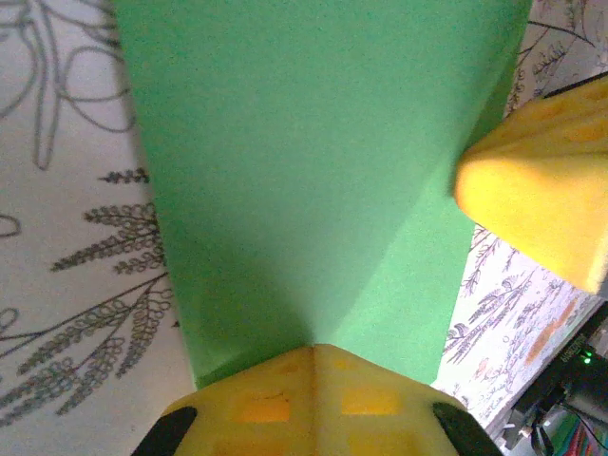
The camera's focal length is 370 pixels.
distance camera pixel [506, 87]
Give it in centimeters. Somewhere near 10.0 centimeters.
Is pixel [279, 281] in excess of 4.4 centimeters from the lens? yes
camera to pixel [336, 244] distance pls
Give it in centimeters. 8.2 centimeters or so.
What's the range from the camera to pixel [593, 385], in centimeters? Its depth is about 33.3 centimeters.
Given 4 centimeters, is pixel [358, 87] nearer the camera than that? no
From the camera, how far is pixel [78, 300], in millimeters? It's 53 millimeters away.
